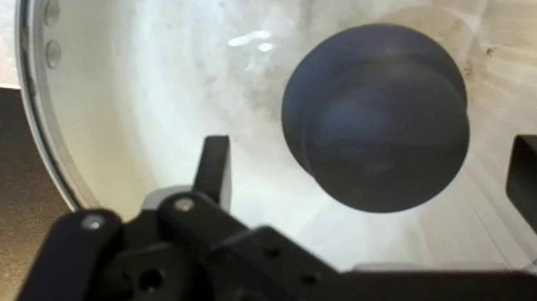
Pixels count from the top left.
Q1. Exceeds 27 mm in width: the dark round knob? Answer yes or no.
A1. Yes

Q2. Give me the depth of the dark round knob. In millimeters, please. Number only.
A2. 161

